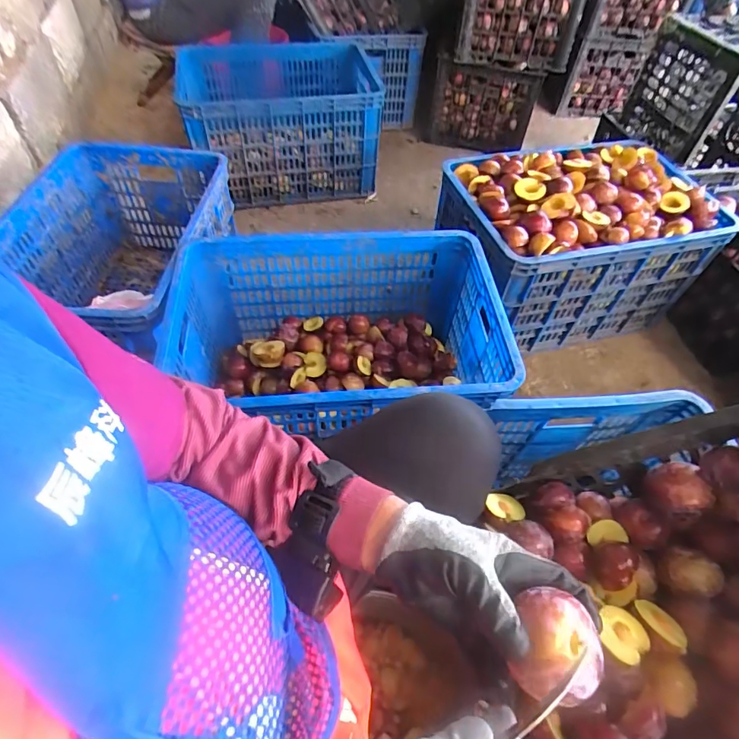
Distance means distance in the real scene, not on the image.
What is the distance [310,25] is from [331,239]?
975mm

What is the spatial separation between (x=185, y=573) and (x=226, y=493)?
0.369ft

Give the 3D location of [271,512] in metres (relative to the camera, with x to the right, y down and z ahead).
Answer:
(-0.075, 0.111, 0.361)

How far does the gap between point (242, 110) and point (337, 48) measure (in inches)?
16.00

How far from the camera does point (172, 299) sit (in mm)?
744

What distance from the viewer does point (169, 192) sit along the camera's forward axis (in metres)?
1.083

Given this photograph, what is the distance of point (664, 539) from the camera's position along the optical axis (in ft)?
1.616

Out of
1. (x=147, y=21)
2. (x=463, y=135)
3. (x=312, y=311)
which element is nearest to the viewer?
(x=312, y=311)

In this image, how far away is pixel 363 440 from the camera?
526mm

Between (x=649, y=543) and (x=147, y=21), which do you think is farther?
(x=147, y=21)

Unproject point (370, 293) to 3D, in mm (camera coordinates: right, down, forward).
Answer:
(2, -159, 981)

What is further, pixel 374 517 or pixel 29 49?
pixel 29 49

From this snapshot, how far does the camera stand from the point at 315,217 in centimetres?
144.3

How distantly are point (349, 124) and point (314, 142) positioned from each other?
0.352ft

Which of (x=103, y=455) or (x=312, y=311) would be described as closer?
(x=103, y=455)

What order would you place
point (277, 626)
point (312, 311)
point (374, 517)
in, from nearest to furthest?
point (277, 626), point (374, 517), point (312, 311)

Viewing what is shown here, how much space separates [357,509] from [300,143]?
118.9 cm

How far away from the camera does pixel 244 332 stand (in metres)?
1.018

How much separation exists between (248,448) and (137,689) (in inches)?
7.59

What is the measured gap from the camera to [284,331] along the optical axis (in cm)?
100.6

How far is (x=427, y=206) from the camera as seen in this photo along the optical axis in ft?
4.706

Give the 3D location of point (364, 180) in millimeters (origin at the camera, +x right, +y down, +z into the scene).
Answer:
(-15, -571, 1412)

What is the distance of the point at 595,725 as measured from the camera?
0.397 meters
